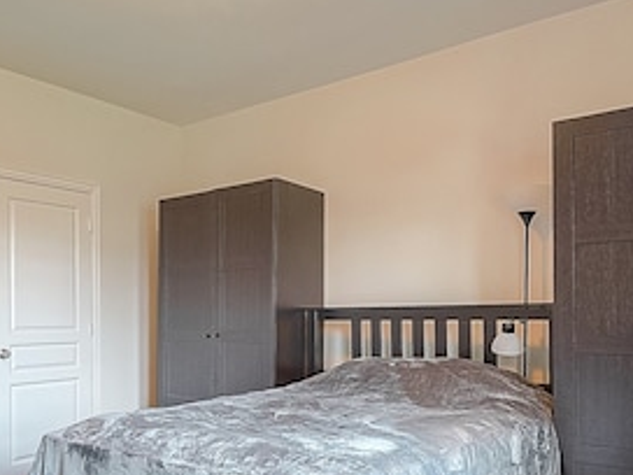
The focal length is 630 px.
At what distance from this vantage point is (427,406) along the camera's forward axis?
10.2 feet

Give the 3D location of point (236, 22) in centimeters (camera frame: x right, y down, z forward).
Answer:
(-46, -116, 345)

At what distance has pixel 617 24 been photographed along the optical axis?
12.1 feet

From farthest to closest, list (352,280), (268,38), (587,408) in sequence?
(352,280) > (268,38) > (587,408)

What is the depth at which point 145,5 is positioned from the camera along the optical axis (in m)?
3.16

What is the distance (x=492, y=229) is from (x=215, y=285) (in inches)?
67.2

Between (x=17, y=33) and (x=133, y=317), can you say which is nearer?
(x=17, y=33)

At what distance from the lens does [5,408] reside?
11.9 feet

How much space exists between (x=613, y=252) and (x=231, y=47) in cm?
222

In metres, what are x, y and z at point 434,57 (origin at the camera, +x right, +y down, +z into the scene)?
(0.65, -1.09, 4.17)

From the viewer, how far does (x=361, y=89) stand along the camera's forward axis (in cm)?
444

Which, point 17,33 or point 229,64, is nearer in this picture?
point 17,33

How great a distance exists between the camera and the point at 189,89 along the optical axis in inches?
174

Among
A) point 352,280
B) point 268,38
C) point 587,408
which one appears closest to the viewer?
point 587,408

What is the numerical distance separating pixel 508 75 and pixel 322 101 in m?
1.21

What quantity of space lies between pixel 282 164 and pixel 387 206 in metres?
0.90

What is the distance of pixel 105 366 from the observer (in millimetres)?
4385

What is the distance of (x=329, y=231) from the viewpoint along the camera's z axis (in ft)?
14.8

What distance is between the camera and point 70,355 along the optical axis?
13.5 ft

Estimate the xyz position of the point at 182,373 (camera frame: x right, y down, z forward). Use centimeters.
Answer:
(-96, 96, 433)

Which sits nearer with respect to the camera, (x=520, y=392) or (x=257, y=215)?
(x=520, y=392)

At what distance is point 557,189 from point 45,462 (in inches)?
99.1

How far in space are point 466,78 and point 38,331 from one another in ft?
10.2
